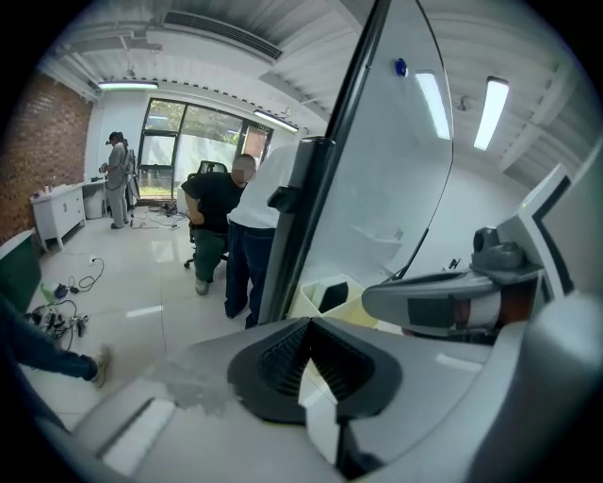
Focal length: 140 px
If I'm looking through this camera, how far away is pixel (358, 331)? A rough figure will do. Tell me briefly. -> Pixel (358, 331) is at a depth of 3 inches.
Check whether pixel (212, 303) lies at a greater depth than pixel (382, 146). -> yes
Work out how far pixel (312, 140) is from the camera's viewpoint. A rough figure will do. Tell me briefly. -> From the lens, pixel (312, 140) is about 4 inches away.
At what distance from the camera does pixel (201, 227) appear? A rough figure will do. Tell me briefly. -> Pixel (201, 227) is at a depth of 42 inches.
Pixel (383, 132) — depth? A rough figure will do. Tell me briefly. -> In this image, the depth of pixel (383, 132) is roughly 6 inches.
